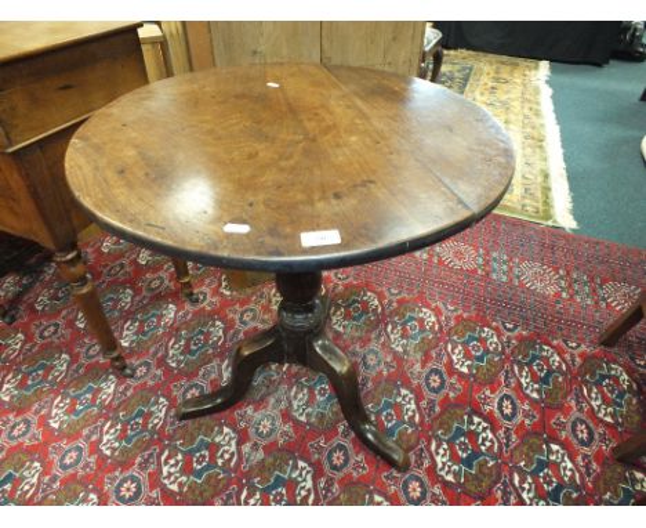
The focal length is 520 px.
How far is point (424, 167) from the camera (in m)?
0.912
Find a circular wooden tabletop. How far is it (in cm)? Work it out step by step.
Pixel: (289, 167)
Edge pixels: (69, 167), (512, 163)
Size in the image = √((512 − 69)² + (167 − 163)²) = 443 px
Physical size ≈ 79.0 cm
Depth = focal length × physical size ÷ size in the image = 520 × 79.0 ÷ 443 = 92.7 cm
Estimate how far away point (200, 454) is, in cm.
128.9
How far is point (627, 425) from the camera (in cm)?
135.6
